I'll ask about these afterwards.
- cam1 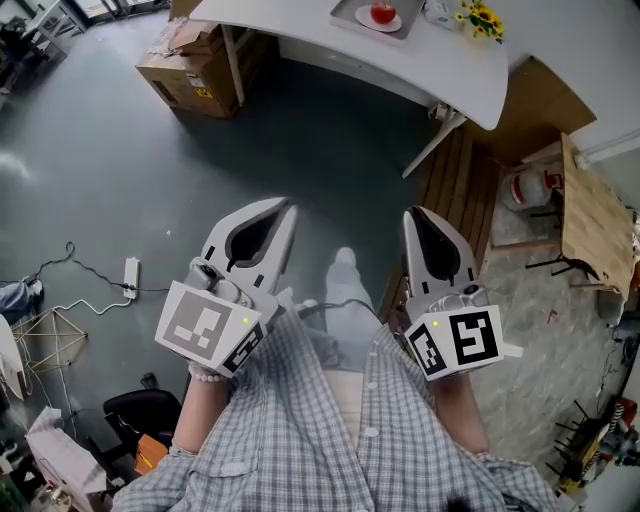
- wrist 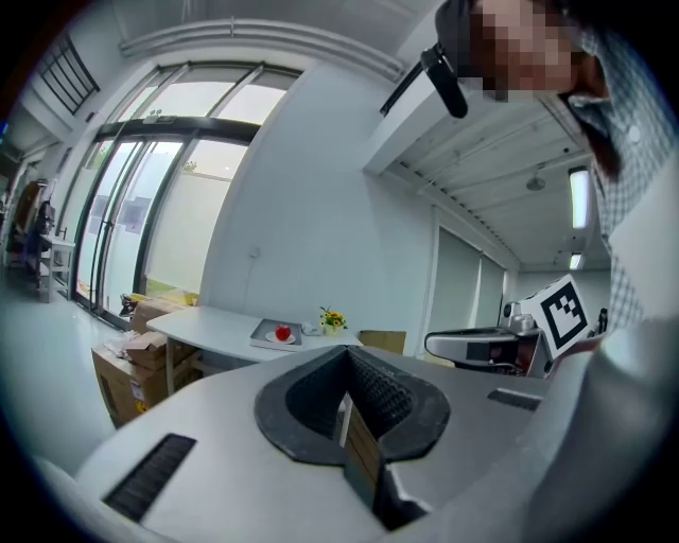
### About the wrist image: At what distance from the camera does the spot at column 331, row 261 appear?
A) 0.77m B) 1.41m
B

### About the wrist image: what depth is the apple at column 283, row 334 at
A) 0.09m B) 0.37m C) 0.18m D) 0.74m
D

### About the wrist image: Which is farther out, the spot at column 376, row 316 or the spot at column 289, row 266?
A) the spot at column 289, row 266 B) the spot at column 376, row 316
B

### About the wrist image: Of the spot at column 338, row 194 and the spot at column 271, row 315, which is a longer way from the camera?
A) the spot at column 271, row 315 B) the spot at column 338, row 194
B

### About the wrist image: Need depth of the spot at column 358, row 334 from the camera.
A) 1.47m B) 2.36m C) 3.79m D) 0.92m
A

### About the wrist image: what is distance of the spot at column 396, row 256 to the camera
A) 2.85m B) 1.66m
B

